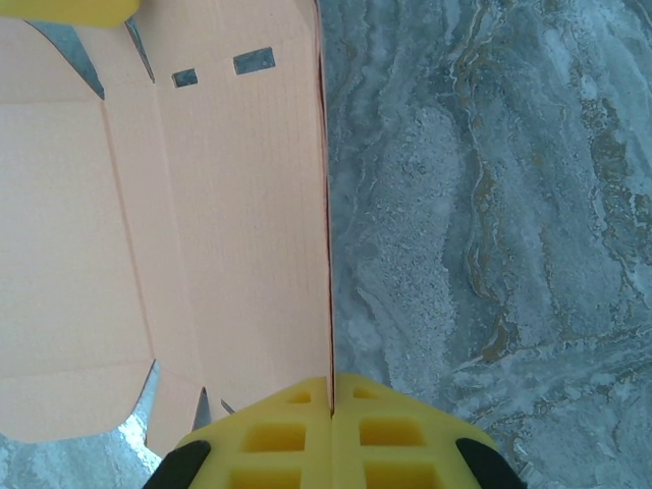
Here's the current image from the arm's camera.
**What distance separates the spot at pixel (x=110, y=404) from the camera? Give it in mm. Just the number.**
190

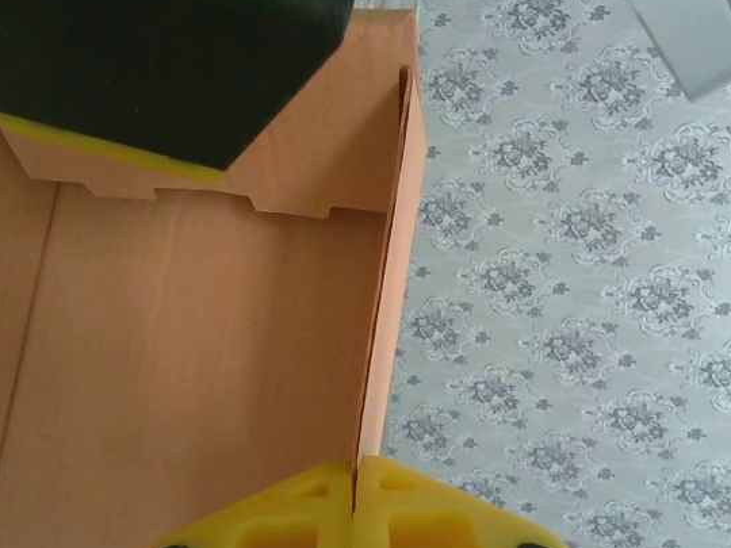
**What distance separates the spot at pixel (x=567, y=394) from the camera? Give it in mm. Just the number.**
508

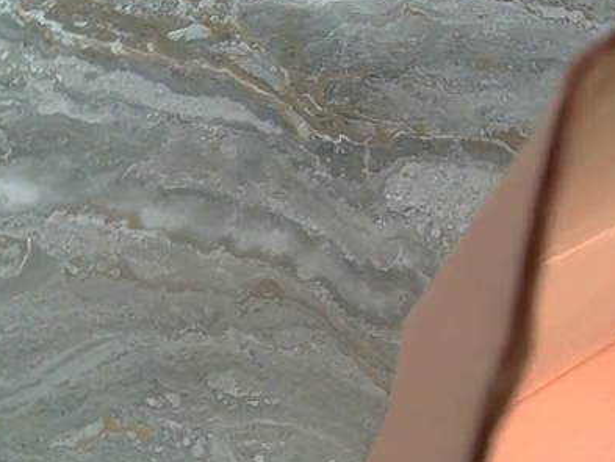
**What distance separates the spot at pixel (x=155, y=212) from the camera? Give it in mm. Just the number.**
219

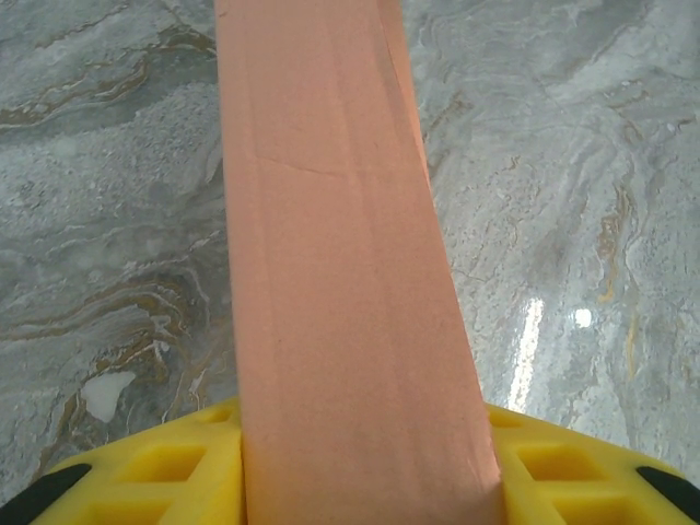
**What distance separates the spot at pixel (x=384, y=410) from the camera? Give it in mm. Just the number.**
69

